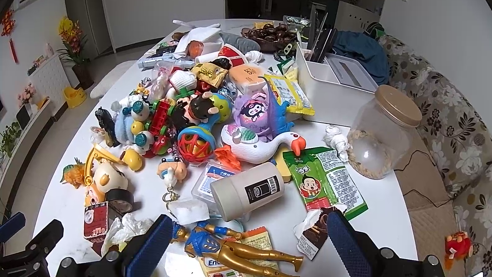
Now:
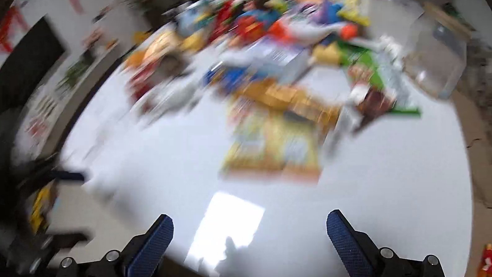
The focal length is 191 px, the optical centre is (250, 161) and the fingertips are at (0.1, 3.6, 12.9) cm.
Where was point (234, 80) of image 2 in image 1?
[197, 239]
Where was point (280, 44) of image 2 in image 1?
[231, 176]
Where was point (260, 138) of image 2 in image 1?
out of view
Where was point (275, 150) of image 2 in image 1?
out of view
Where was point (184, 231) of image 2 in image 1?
out of view
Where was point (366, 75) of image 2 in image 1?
[317, 189]
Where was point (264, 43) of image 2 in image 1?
[215, 175]
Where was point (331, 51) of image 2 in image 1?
[282, 168]
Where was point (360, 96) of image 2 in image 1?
[314, 220]
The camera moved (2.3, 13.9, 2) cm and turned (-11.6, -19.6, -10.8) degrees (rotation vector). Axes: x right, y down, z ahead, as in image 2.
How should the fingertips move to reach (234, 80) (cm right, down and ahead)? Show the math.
In image 1: (197, 239)
Lens distortion: too large to triangulate
Depth by eye ~ 20.1 cm
Right of the camera ~ -1.8 cm
Down from the camera ~ -9.1 cm
Offset = (right, down, depth) - fingertips = (-1.8, -9.1, 20.1) - (0.1, 3.6, 12.9) = (-1.9, -12.7, 7.2) cm
Between the fingers? no
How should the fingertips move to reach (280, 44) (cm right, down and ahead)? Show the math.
In image 1: (231, 176)
Lens distortion: too large to triangulate
Depth by eye ~ 23.8 cm
Right of the camera ~ 4.4 cm
Down from the camera ~ -17.0 cm
Offset = (right, down, depth) - fingertips = (4.4, -17.0, 23.8) - (0.1, 3.6, 12.9) = (4.3, -20.6, 10.9) cm
Between the fingers? no
